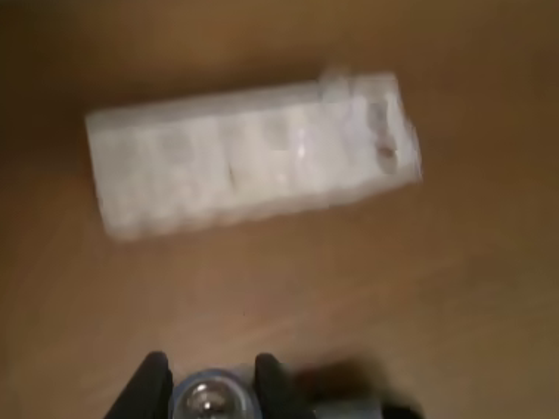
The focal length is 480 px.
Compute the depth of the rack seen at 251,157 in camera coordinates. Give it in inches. It's about 10.4 in away.
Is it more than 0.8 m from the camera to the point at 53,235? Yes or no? No.
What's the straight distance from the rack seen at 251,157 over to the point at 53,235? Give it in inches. That's roughly 6.1 in.
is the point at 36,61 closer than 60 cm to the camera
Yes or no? Yes.
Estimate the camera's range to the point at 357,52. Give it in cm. Roughly 39.6 cm from the viewpoint.
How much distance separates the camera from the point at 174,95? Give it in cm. Its depth is about 34.9 cm.
